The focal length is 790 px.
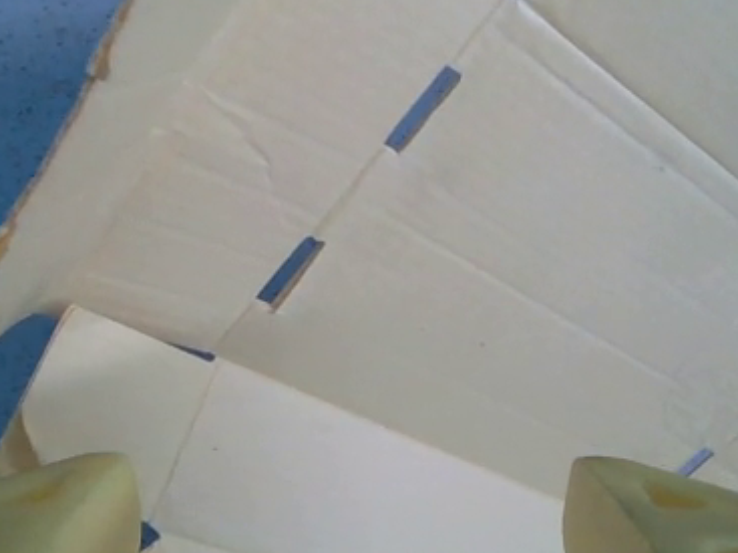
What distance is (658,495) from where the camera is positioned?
8.2 centimetres

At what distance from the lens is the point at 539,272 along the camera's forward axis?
179 millimetres

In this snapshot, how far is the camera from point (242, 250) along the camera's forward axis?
0.510 feet

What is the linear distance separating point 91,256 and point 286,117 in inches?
1.77

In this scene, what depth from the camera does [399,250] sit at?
0.544 ft

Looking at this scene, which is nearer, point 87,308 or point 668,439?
point 87,308

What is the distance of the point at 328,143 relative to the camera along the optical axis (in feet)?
0.475

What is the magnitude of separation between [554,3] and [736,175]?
0.065 meters

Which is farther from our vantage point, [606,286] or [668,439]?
[668,439]

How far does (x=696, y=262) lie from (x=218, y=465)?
119 millimetres

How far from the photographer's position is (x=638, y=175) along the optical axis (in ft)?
0.551

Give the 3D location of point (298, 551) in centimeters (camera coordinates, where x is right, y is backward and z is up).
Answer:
(-1.7, -18.9, -6.4)

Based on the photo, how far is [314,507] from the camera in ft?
0.620

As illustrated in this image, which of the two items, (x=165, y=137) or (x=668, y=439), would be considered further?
(x=668, y=439)

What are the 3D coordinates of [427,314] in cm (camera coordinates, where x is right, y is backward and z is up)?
(1.3, -17.8, -0.8)

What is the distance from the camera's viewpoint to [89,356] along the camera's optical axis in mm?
146

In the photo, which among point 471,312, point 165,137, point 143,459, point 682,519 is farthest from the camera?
point 471,312

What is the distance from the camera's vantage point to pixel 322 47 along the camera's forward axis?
0.131 metres

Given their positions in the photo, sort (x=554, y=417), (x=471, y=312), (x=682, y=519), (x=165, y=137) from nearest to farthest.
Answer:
(x=682, y=519), (x=165, y=137), (x=471, y=312), (x=554, y=417)

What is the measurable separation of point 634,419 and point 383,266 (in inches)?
3.60

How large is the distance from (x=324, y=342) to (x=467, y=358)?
0.118 ft

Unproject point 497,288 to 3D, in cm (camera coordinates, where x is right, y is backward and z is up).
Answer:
(2.9, -17.9, -0.2)

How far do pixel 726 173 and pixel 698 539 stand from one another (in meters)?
0.121
